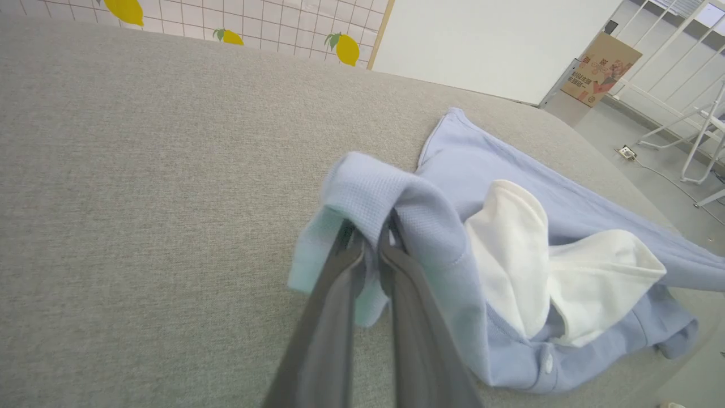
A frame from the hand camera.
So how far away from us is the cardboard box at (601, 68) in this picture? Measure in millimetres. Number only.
2294
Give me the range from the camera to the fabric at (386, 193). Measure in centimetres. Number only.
8.9
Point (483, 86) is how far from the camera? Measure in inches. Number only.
51.2
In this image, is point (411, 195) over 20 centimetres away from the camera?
No
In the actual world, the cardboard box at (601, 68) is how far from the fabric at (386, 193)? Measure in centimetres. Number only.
319.9
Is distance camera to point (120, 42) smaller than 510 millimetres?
Yes
